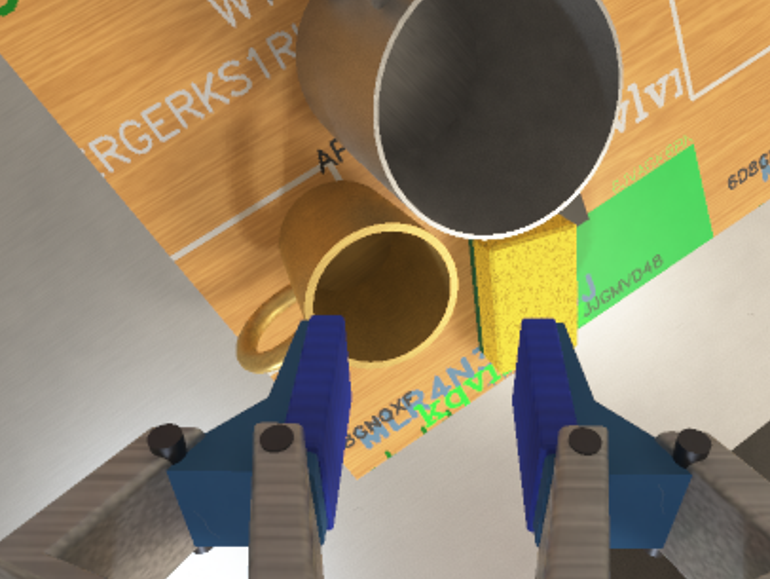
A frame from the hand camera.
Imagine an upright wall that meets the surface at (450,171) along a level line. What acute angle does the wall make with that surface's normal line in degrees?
89°

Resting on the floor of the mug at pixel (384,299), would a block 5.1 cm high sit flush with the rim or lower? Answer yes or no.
yes

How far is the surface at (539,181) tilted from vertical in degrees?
0°

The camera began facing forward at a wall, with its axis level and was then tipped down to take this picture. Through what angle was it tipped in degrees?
59°

